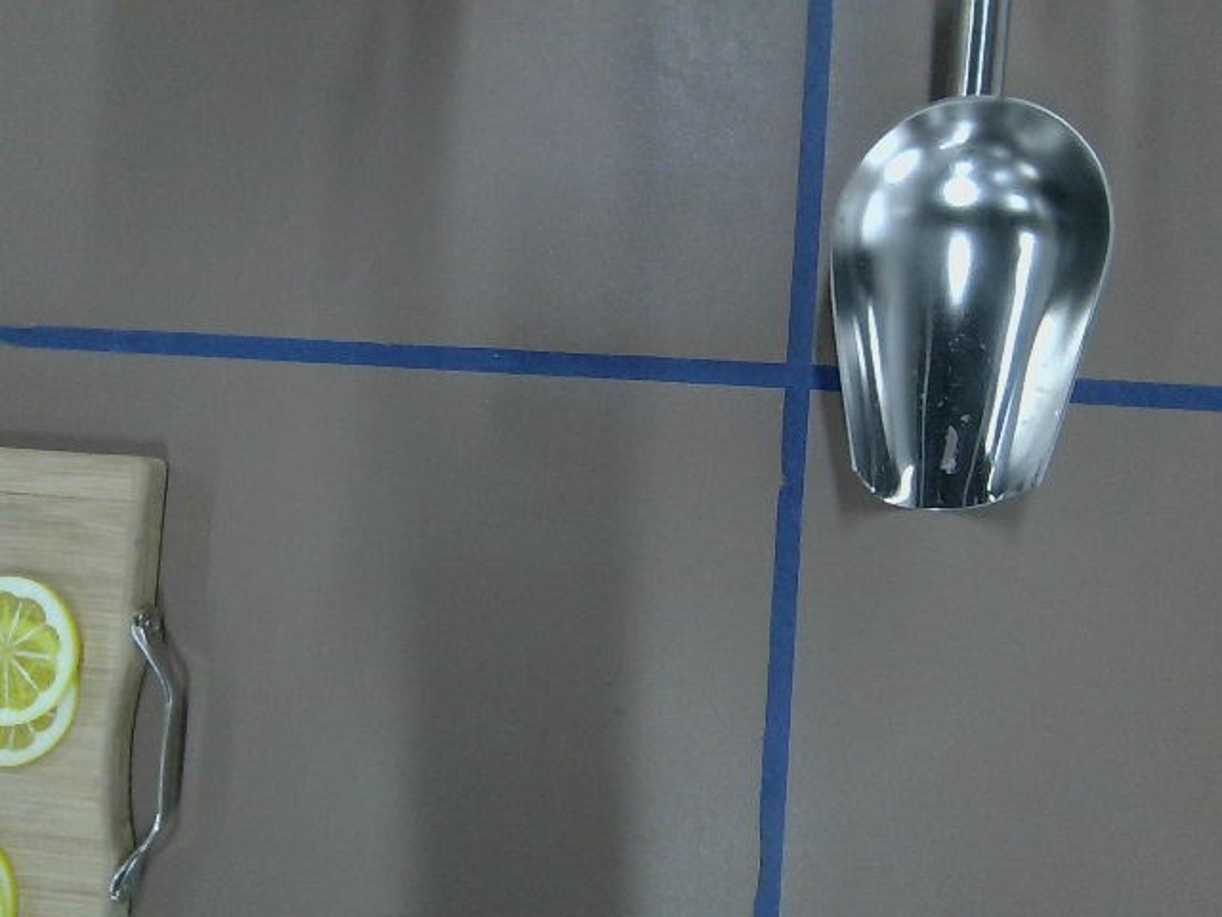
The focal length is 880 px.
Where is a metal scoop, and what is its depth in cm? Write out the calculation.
Location: (974, 218)
Edges: (833, 254), (1108, 254)
Size in pixels = 1108 - 833 = 275 px
Real size ≈ 9.9 cm
Depth = focal length · real size / size in pixels = 880 · 9.9 / 275 = 31.7 cm
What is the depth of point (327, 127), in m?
0.389
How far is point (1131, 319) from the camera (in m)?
0.354
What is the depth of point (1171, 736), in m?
0.343
